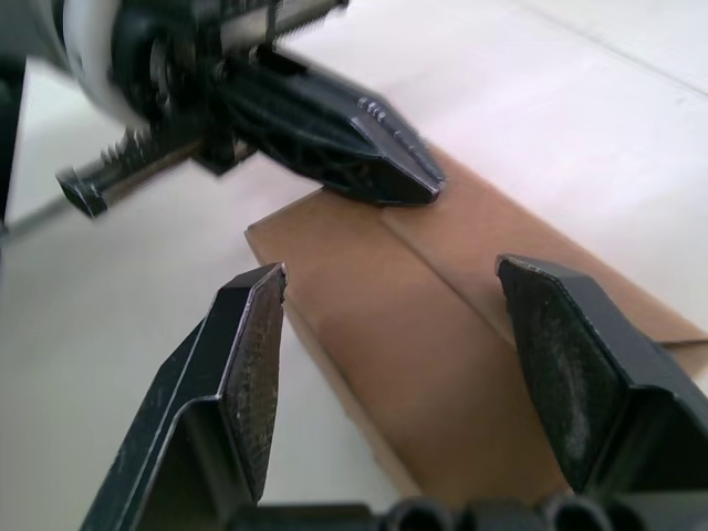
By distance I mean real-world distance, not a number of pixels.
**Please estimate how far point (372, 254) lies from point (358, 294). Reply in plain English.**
They're about 0.5 in apart.

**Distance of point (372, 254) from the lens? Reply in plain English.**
Estimated at 4.8 in.

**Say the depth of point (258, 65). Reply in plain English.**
5.0 in from the camera.

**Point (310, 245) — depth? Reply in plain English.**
It's about 5.0 in away.

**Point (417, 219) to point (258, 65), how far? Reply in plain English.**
It comes to 2.6 in.

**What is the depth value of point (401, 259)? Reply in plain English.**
Somewhere near 4.7 in.

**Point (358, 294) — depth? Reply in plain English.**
Roughly 4.5 in from the viewpoint.

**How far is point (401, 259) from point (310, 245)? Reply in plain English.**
Roughly 1.1 in in a straight line.

